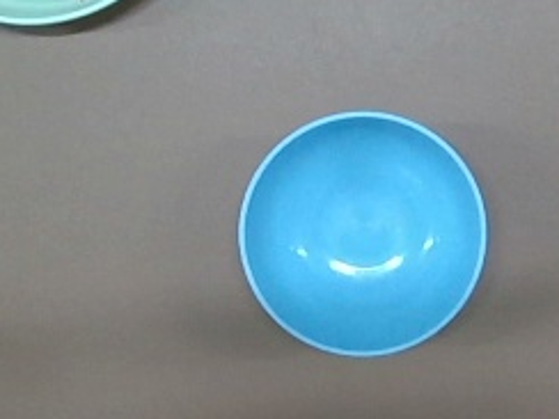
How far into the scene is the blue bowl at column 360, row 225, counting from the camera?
52.2 centimeters
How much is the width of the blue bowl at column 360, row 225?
13.4 centimeters
